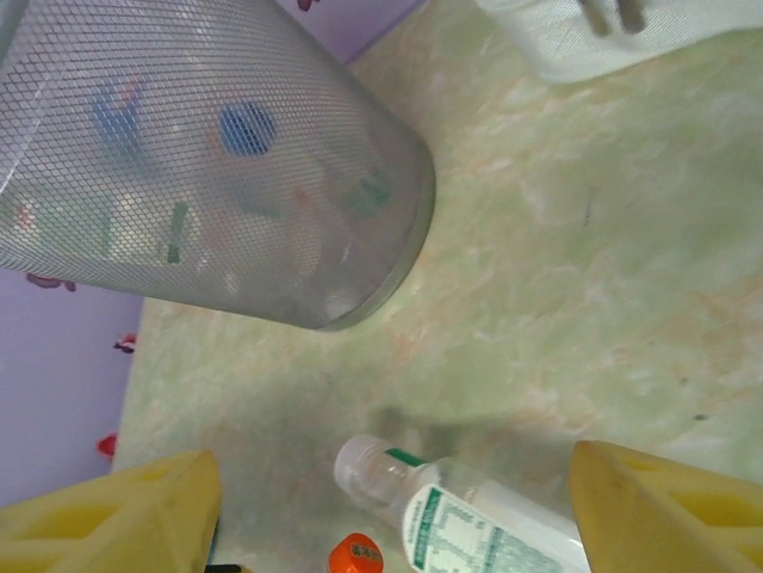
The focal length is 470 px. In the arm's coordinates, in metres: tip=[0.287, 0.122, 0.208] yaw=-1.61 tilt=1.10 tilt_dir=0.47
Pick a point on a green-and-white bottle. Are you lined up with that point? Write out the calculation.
Green-and-white bottle: pixel (465, 519)
Spot straight below the gripper: (674, 489)
Error right in the image ≈ -0.076 m
Error up in the image ≈ -0.011 m
Image right, in the arm's axes = (cos(yaw), sin(yaw)) = (cos(-1.61), sin(-1.61)) = (-0.039, -0.999)
Image up, in the arm's axes = (-sin(yaw), cos(yaw)) = (0.999, -0.039)
Move = error right × image right + error up × image up = -0.076 × (-0.039, -0.999) + (-0.011) × (0.999, -0.039) = (-0.008, 0.076) m
New position = tip + move = (0.287, 0.122) + (-0.008, 0.076) = (0.279, 0.198) m
Distance to move = √((-0.008)² + 0.076²) = 0.076 m
Lined up (within 0.02 m)? 0.076 ≥ 0.02, so no
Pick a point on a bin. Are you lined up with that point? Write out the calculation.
Bin: pixel (239, 179)
Spot straight below the gripper: (674, 489)
Error right in the image ≈ -0.142 m
Error up in the image ≈ 0.168 m
Image right, in the arm's axes = (cos(yaw), sin(yaw)) = (cos(-1.61), sin(-1.61)) = (-0.039, -0.999)
Image up, in the arm's axes = (-sin(yaw), cos(yaw)) = (0.999, -0.039)
Move = error right × image right + error up × image up = -0.142 × (-0.039, -0.999) + 0.168 × (0.999, -0.039) = (0.173, 0.135) m
New position = tip + move = (0.287, 0.122) + (0.173, 0.135) = (0.460, 0.257) m
Distance to move = √(0.173² + 0.135²) = 0.219 m
Lined up (within 0.02 m)? 0.219 ≥ 0.02, so no
